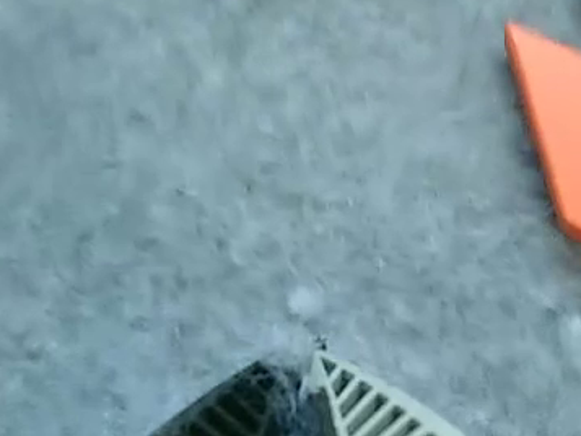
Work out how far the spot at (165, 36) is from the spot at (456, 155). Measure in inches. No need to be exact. About 3 in, straight-line.
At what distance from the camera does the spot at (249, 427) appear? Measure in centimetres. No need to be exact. About 11 cm.
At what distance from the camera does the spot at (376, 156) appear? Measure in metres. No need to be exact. Around 0.18 m.
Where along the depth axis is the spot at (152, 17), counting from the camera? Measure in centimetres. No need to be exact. 21 cm or so.
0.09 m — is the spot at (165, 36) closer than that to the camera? no
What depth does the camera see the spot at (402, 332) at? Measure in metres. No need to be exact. About 0.17 m.
